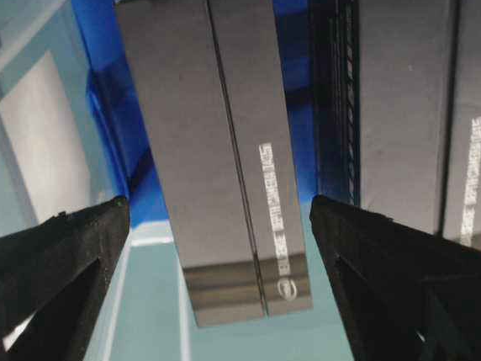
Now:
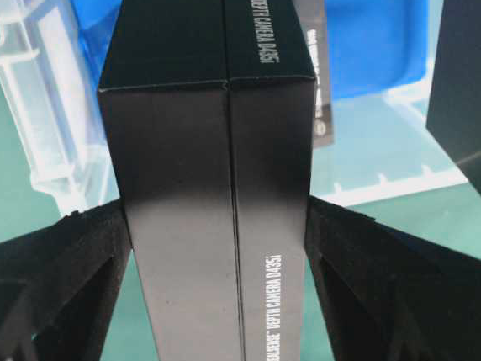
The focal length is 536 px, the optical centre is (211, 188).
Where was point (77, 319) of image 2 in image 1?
on the gripper
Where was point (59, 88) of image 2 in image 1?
[36, 212]
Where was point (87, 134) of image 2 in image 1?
hidden
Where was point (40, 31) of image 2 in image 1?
[3, 118]
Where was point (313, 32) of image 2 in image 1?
out of view
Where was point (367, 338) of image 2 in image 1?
on the gripper
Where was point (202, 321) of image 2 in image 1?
out of view
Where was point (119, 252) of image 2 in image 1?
on the gripper
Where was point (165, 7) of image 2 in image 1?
out of view
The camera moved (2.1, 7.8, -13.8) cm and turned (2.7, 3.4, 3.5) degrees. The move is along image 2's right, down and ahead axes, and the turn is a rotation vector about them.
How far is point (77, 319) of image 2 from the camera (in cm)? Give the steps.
Same point in image 1: it moves with the camera, so can't triangulate
Depth by eye ≈ 13.2 cm
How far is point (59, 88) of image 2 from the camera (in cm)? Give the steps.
Same point in image 1: (36, 212)
Lens distortion: small
Without the rotation = (36, 212) rotated by (-2.7, -3.4, -3.5) degrees = (2, 250)
Shift in y = 250 - 88 = 162 px
Pixels from centre = 250 - 188 = 62 px
Depth = (focal length · move down - pixels from centre · move ahead) / shift = (536 · 7.8 - 62 · (-13.8)) / 162 = (4180.8 - (-855.6)) / 162 = 5036.4 / 162 = 31.1 cm
